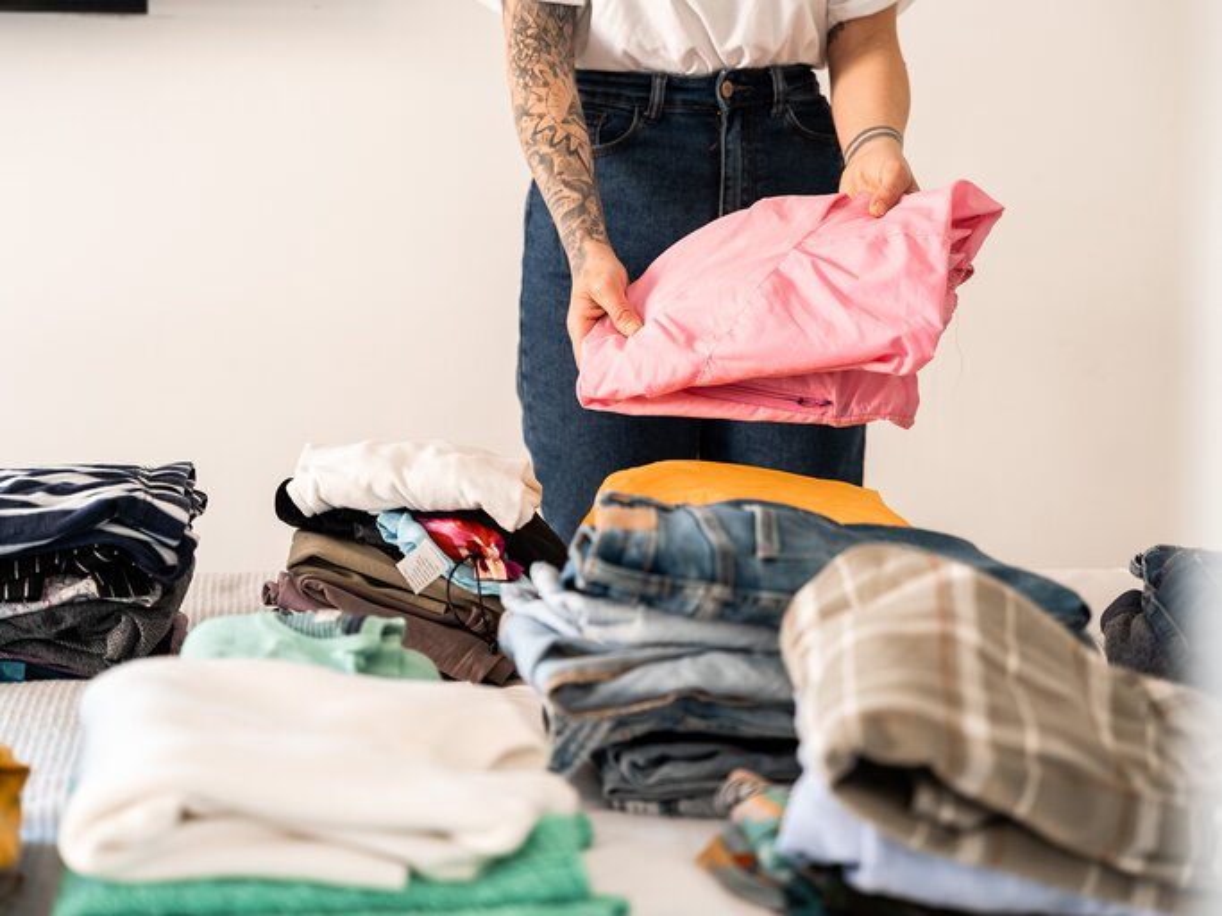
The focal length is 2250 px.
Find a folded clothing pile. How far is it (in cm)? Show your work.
Pixel: (689, 636)
Edges: (544, 695), (958, 539)
Size in the image = sqrt((958 - 544)^2 + (695 - 539)^2) = 442 px
Real size: about 33.6 cm
Distance from the camera = focal length * real size / size in the image = 2250 * 33.6 / 442 = 171.0 cm
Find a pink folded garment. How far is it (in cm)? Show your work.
Pixel: (793, 310)
Edges: (578, 381), (1001, 213)
Size in the image = sqrt((1001 - 578)^2 + (381 - 213)^2) = 455 px
Real size: about 42.7 cm
Distance from the camera = focal length * real size / size in the image = 2250 * 42.7 / 455 = 211.2 cm
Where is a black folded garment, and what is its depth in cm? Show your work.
Pixel: (369, 535)
Edges: (276, 514), (566, 550)
Size in the image = sqrt((566 - 276)^2 + (550 - 514)^2) = 292 px
Real size: about 29.9 cm
Distance from the camera = focal length * real size / size in the image = 2250 * 29.9 / 292 = 230.4 cm
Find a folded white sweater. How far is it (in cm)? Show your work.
Pixel: (299, 773)
Edges: (81, 773), (571, 788)
Size in the image = sqrt((571 - 81)^2 + (788 - 773)^2) = 490 px
Real size: about 33.2 cm
Distance from the camera = focal length * real size / size in the image = 2250 * 33.2 / 490 = 152.4 cm
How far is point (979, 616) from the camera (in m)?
1.537
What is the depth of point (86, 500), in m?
2.169
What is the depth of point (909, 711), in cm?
145.3
